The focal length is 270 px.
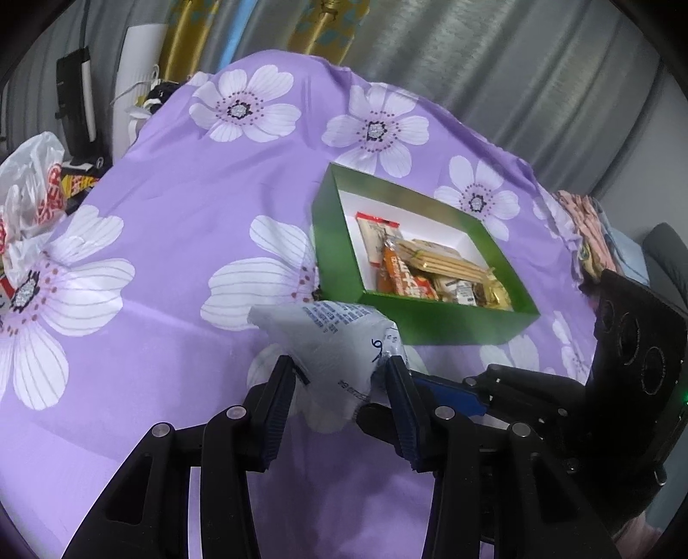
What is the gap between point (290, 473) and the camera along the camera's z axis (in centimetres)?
13.8

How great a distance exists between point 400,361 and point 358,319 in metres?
0.025

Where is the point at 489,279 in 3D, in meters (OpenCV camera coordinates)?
(0.199, -0.019, 0.316)

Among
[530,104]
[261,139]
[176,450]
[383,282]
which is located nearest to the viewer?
[176,450]

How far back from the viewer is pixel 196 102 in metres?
0.324

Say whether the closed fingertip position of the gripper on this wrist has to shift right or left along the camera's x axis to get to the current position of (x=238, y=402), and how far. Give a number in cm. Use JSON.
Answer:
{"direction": "left", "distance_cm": 6.8}

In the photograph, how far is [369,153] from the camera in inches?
19.81

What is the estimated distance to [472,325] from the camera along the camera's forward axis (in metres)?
0.241

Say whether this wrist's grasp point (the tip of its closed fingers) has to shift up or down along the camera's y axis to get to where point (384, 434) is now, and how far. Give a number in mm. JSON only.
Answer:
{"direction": "down", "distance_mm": 26}

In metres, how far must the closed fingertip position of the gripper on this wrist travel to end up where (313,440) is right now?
0.073

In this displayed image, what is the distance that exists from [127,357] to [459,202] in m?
0.652

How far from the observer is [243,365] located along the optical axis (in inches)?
6.87

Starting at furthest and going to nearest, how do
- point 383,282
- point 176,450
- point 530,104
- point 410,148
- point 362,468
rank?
1. point 530,104
2. point 410,148
3. point 383,282
4. point 362,468
5. point 176,450

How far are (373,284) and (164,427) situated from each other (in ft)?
0.814

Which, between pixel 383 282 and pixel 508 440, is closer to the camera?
pixel 508 440

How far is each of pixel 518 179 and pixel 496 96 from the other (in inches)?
21.64

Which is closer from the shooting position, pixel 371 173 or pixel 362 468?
pixel 362 468

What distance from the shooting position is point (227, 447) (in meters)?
0.059

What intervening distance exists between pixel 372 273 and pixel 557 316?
51.9 cm

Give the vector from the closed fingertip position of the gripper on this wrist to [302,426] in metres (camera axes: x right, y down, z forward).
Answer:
(-0.026, 0.055, 0.033)

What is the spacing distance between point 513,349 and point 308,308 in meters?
0.341

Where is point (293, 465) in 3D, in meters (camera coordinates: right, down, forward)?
(-0.031, 0.110, 0.142)

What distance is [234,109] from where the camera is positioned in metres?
0.407

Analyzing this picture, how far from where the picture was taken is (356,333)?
107mm

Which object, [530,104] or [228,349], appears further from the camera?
[530,104]

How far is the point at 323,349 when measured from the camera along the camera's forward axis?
106 mm

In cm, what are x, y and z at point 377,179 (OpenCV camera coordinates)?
(4.5, -14.5, 31.2)
